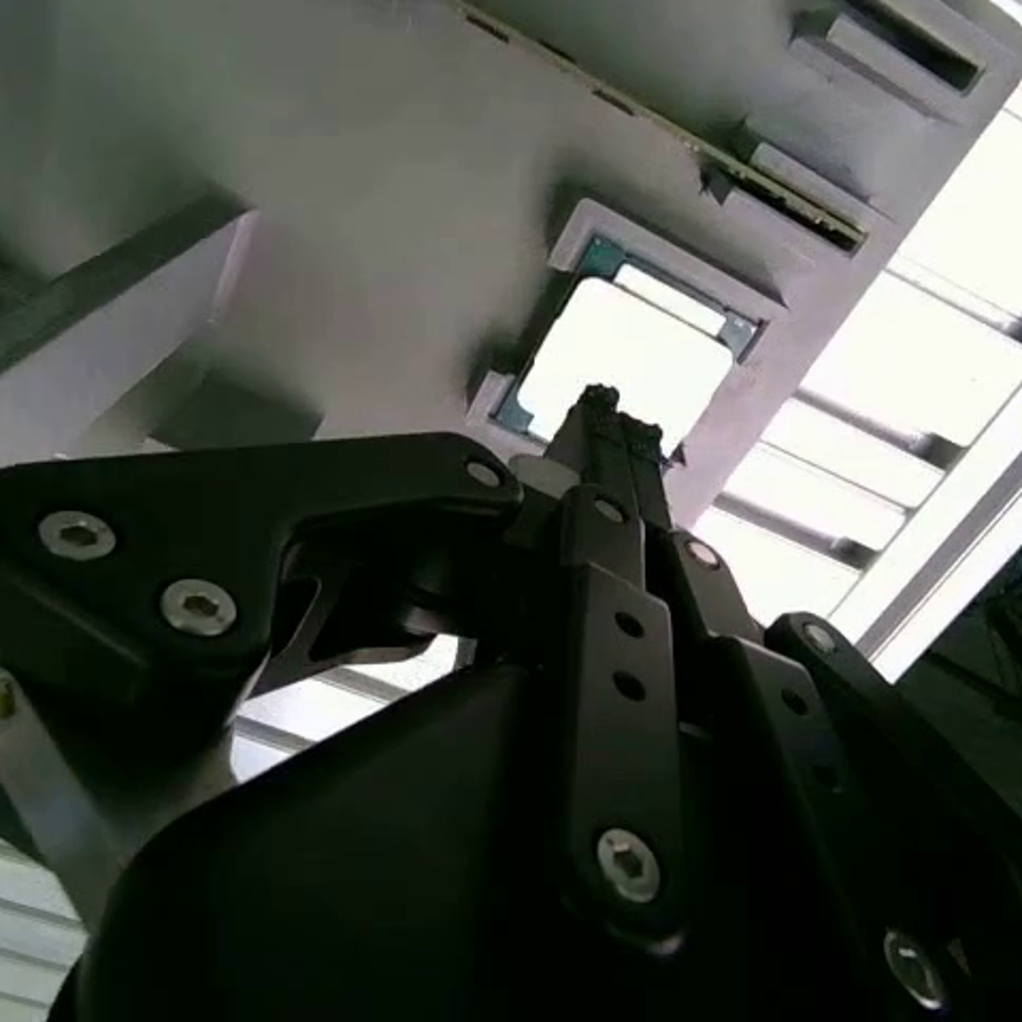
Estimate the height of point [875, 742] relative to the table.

14.0 cm.

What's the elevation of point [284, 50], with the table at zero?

0.0 cm.

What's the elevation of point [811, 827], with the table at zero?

16.3 cm.

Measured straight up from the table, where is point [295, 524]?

13.8 cm.

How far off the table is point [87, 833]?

17.1 cm.

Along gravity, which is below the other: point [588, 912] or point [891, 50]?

Point [891, 50].

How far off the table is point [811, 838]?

16.5 cm.

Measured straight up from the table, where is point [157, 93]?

0.0 cm.

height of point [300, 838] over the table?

17.3 cm.

